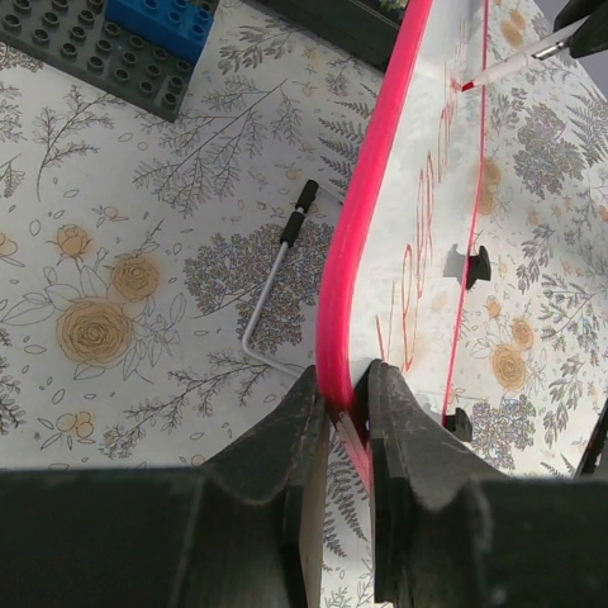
[INFO] the marker at (551, 44) horizontal offset from tool tip: Right by 9.8 centimeters.
[INFO] the marker at (551, 44) depth along approach from fingertips: 19.8 centimeters.
